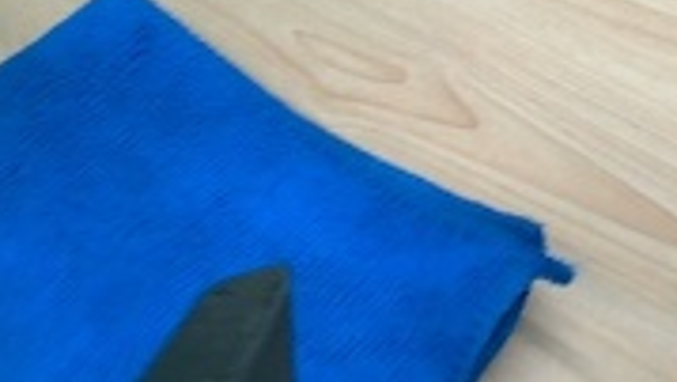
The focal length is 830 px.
Of the point at <591, 225> and the point at <164, 1>, the camera is farther from the point at <164, 1>.
Looking through the camera, the point at <501, 221> is about 18.1 centimeters away.
Measured from the camera, the point at <338, 213> is 19.2 centimeters away.
The segment joining the point at <338, 213> and the point at <213, 236> has a length of 2.9 centimeters.
The point at <213, 236> appears at a camera distance of 19.2 centimeters.
The camera is separated from the point at <43, 138> by 21.3 centimeters.
In the real scene, the point at <247, 259> and the point at <501, 221> are separated by 5.7 centimeters, point to point.
